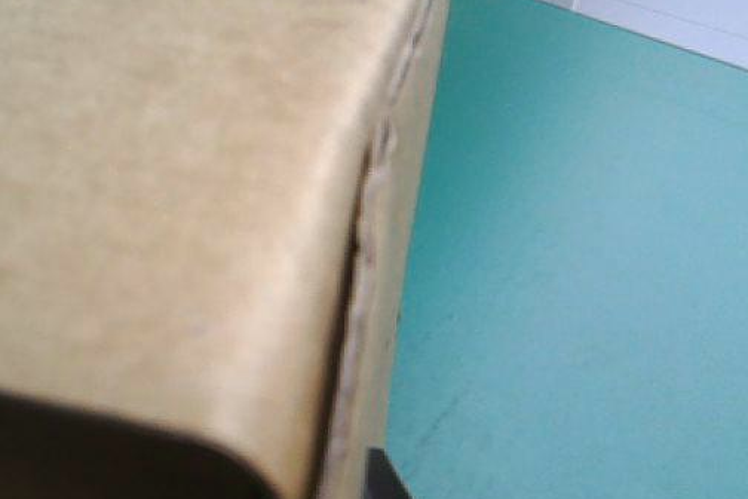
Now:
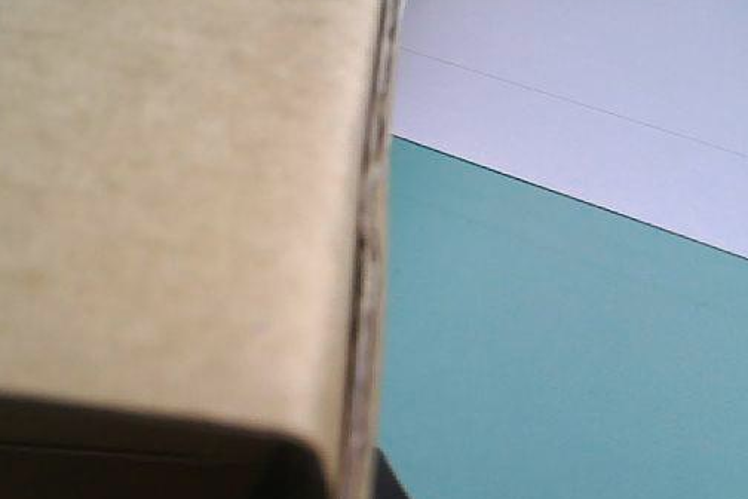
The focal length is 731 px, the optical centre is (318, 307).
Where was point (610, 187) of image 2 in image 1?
out of view
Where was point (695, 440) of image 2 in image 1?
out of view
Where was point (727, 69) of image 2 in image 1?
out of view
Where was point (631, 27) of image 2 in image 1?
out of view
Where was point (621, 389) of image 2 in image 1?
out of view
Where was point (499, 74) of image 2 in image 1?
out of view
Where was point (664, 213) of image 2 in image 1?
out of view
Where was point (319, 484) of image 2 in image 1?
on the gripper
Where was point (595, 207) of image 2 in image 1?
out of view
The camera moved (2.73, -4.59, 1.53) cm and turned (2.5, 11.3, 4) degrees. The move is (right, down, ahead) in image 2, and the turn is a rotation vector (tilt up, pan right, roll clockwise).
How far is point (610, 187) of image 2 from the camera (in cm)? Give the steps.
In image 1: out of view, so can't triangulate
Depth ≈ 45.2 cm
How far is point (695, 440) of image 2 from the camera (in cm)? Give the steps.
In image 1: out of view, so can't triangulate
Depth ≈ 33.0 cm
